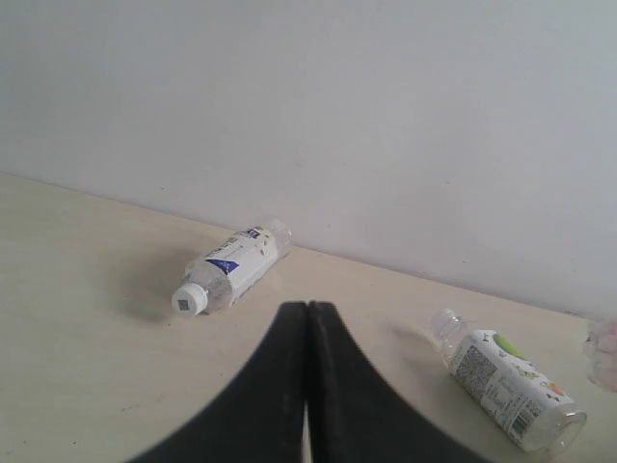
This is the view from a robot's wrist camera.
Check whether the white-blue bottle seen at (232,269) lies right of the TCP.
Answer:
No.
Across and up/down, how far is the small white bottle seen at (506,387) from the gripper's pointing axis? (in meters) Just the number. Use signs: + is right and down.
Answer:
[0.201, 0.266]
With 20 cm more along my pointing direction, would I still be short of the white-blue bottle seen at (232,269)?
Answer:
Yes.
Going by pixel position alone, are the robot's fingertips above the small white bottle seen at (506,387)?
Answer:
Yes.
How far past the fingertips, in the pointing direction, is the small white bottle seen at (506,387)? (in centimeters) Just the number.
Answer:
29.0
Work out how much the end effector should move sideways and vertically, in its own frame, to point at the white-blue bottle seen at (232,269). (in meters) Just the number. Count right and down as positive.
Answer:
[-0.077, 0.154]
